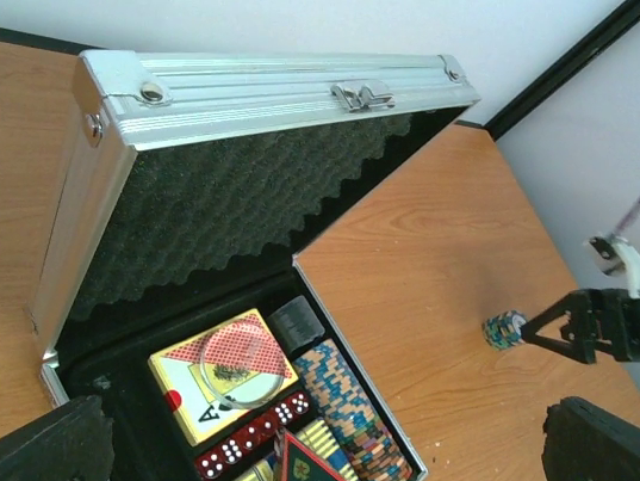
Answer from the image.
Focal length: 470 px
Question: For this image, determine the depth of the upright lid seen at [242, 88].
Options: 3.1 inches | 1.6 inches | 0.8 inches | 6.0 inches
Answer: 6.0 inches

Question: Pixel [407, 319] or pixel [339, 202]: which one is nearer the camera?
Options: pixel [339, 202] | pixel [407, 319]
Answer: pixel [339, 202]

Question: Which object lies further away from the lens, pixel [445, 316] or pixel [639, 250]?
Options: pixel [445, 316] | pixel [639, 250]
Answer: pixel [639, 250]

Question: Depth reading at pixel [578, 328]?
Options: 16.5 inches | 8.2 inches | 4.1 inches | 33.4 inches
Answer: 16.5 inches

